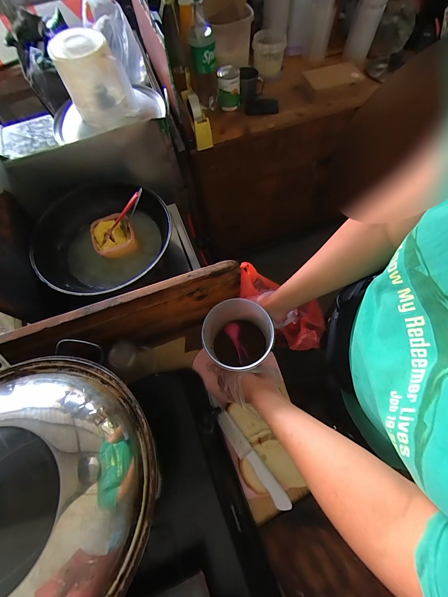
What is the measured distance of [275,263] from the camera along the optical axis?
1.478 metres

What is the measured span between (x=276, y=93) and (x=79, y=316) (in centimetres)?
103.0

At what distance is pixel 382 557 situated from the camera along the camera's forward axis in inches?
9.03

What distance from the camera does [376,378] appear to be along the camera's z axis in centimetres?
30.0

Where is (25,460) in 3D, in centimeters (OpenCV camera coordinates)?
(-30.5, 25.0, 38.5)

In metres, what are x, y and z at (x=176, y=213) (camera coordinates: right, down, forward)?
(-0.144, -0.262, 0.767)

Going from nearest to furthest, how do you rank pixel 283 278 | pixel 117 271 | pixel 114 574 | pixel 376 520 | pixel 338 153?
pixel 376 520 → pixel 114 574 → pixel 117 271 → pixel 338 153 → pixel 283 278

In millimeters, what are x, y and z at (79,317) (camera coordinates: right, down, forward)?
(-241, 32, 416)

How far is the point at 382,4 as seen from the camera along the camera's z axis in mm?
831

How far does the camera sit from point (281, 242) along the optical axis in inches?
55.40

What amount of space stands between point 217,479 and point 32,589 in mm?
302

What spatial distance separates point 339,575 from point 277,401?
1.164 ft

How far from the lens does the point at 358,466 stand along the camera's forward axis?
0.954ft

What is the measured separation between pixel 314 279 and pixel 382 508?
1.051 ft

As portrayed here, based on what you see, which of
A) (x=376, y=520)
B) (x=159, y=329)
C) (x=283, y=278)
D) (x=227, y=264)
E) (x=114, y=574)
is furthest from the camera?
(x=283, y=278)

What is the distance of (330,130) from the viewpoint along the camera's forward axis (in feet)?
3.113

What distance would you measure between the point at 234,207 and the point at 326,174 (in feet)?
1.477

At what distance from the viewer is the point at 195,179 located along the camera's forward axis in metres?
0.906

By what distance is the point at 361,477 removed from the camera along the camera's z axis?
0.277 meters

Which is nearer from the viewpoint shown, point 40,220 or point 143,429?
point 143,429

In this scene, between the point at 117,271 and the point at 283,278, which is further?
the point at 283,278

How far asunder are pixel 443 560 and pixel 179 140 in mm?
933

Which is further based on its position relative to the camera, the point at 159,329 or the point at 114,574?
the point at 159,329
